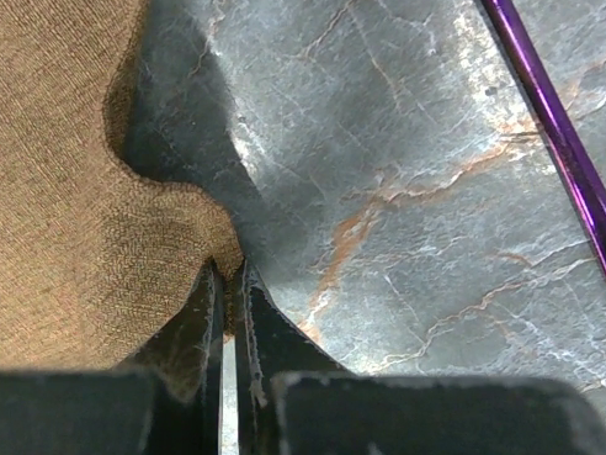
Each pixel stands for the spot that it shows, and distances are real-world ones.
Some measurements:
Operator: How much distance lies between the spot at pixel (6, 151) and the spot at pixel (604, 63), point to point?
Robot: In the real scene, the spot at pixel (6, 151) and the spot at pixel (604, 63) are separated by 14.7 centimetres, point to point.
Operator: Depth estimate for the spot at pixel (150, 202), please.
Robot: Seen from the camera, the spot at pixel (150, 202) lies at a depth of 14.0 centimetres.
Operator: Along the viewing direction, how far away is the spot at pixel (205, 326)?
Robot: The distance from the camera to the spot at pixel (205, 326) is 9.8 centimetres.
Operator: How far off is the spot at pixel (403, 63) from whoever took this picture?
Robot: The spot at pixel (403, 63) sits 12.0 centimetres from the camera.
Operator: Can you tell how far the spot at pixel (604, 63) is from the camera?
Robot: The photo places the spot at pixel (604, 63) at a depth of 11.5 centimetres.
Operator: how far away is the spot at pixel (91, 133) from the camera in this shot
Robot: From where the picture was taken, the spot at pixel (91, 133) is about 13.4 centimetres away.
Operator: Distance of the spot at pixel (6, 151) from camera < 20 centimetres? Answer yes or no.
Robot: Yes
